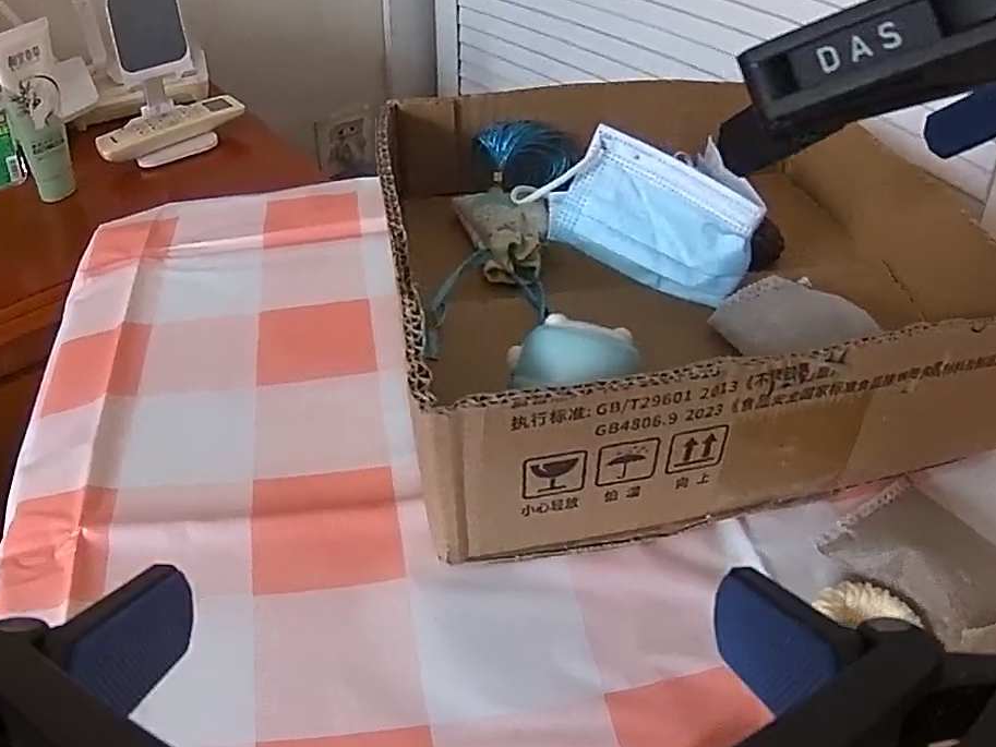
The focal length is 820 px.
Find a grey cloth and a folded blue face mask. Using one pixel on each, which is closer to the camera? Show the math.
Grey cloth: at (944, 555), depth: about 25.1 cm
Folded blue face mask: at (655, 223), depth: about 35.1 cm
Compare the depths: 25.1 < 35.1
Closer to the camera: grey cloth
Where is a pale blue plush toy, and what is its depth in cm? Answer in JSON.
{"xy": [573, 353], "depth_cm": 27.4}
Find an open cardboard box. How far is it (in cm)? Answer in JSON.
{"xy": [682, 457], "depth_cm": 25.9}
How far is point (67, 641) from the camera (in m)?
0.10
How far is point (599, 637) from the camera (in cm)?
25.9
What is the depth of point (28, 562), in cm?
28.3
